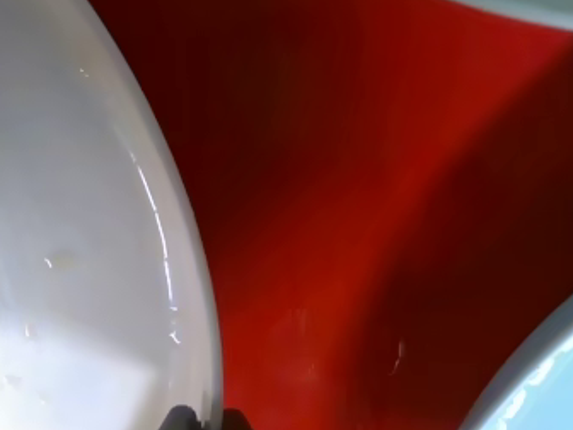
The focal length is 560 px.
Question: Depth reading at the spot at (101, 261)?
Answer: 101 mm.

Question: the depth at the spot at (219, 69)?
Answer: Roughly 94 mm.

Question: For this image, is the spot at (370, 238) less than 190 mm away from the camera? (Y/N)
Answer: Y

